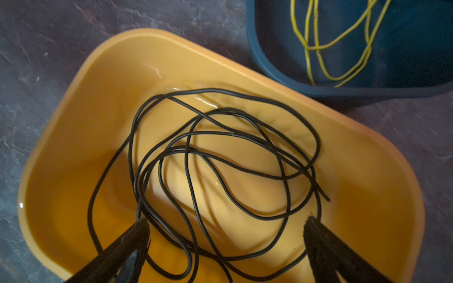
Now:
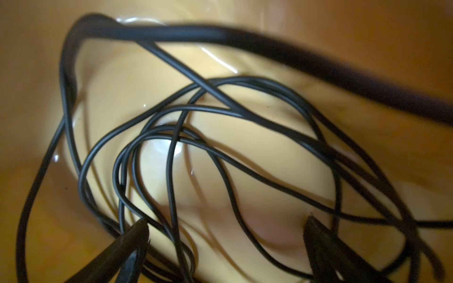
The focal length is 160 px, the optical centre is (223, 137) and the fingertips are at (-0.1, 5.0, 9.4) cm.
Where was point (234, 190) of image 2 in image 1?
[223, 177]
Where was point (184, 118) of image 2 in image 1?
[189, 140]
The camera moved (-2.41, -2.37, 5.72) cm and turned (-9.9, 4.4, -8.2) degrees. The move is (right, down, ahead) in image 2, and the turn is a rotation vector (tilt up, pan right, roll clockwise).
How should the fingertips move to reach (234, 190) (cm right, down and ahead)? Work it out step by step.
Same point in image 1: (223, 177)
Lens distortion: small
Corrected for the turn = (223, 177) rotated by (9.9, -4.4, 8.2) degrees = (207, 147)
Shift in y = 147 − 190 = -43 px
Pixels from centre = 147 − 137 = 10 px
Depth = (focal length × move down − pixels from centre × move ahead) ÷ shift = (160 × (-2.37) − 10 × 5.72) ÷ (-43) = (-379.2 − 57.2) ÷ (-43) = -436.4 ÷ (-43) = 10.1 cm
Right of the camera = (x − centre x) × depth ÷ focal length = (234 − 223) × 10.1 ÷ 160 = 0.7 cm
Down from the camera = (y − centre y) × depth ÷ focal length = (190 − 137) × 10.1 ÷ 160 = 3.3 cm
Offset = (right, down, depth) − fingertips = (0.7, 3.3, 10.1) − (-0.1, 5.0, 9.4) = (0.8, -1.7, 0.7) cm
Between the fingers? maybe
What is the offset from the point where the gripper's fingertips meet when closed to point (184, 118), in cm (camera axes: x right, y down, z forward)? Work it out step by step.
Same point in image 1: (189, 140)
Lens distortion: small, but non-square pixels can throw off triangulation
Depth by eye ≈ 10.0 cm
Right of the camera = (x − centre x) × depth ÷ focal length = (184 − 223) × 10.0 ÷ 160 = -2.4 cm
Down from the camera = (y − centre y) × depth ÷ focal length = (118 − 137) × 10.0 ÷ 160 = -1.2 cm
Offset = (right, down, depth) − fingertips = (-2.4, -1.2, 10.0) − (-0.1, 5.0, 9.4) = (-2.3, -6.2, 0.6) cm
Between the fingers? no
